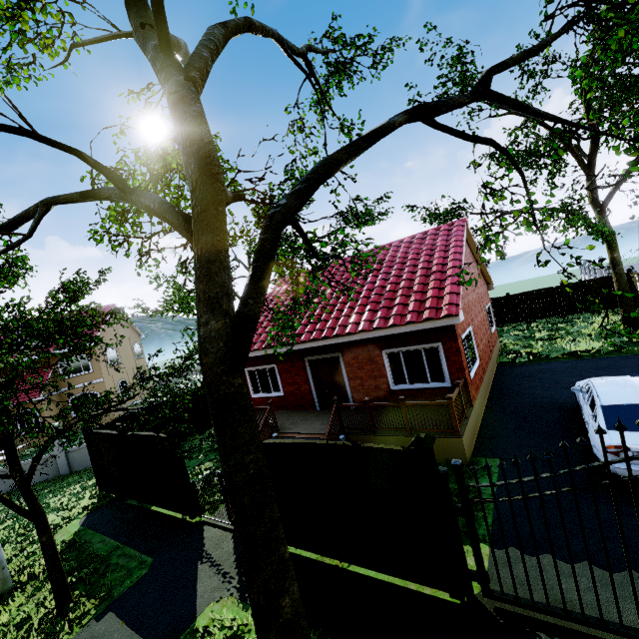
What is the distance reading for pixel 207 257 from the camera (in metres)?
3.41

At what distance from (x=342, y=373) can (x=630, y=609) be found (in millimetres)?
8700

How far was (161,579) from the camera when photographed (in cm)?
699

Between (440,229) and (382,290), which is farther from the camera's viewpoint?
(440,229)

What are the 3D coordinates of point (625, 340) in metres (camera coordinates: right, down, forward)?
(13.91, 0.98, 14.52)

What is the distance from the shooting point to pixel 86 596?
23.3 ft

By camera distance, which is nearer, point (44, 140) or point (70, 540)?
point (44, 140)

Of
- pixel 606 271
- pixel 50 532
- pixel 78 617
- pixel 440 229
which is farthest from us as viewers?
pixel 606 271

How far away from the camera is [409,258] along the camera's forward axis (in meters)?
12.8

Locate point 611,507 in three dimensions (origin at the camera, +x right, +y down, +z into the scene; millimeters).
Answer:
(5356, 3452, 5859)

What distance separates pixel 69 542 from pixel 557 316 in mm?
28238

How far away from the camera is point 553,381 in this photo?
11977 millimetres

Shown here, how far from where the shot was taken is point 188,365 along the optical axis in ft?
22.4

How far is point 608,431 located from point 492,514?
286 cm

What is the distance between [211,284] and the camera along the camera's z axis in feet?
11.1

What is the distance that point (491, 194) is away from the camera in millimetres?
5273

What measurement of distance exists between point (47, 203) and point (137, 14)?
11.6 feet

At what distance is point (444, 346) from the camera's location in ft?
32.5

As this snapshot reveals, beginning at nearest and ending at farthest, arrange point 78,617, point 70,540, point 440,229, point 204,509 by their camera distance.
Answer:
point 78,617 < point 204,509 < point 70,540 < point 440,229

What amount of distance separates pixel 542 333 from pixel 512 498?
17621mm

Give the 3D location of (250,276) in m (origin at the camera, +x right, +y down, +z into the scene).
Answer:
(-0.82, -0.51, 3.77)

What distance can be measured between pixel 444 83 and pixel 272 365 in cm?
1452

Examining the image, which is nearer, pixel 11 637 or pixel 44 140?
pixel 44 140
